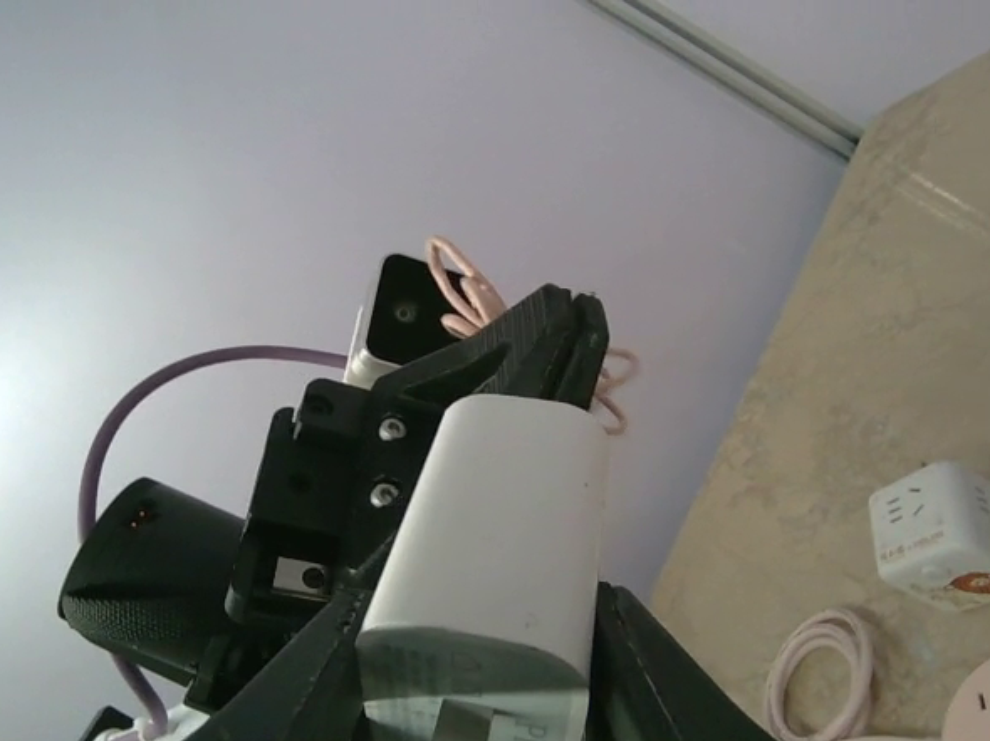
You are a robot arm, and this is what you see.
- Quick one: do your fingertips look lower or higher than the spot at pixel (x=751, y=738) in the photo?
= higher
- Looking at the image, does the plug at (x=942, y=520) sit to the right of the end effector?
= yes
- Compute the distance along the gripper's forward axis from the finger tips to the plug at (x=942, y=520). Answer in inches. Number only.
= 8.4
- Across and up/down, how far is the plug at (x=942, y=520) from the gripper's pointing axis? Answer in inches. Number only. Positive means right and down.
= [9.5, 5.4]
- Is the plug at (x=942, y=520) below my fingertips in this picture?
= no
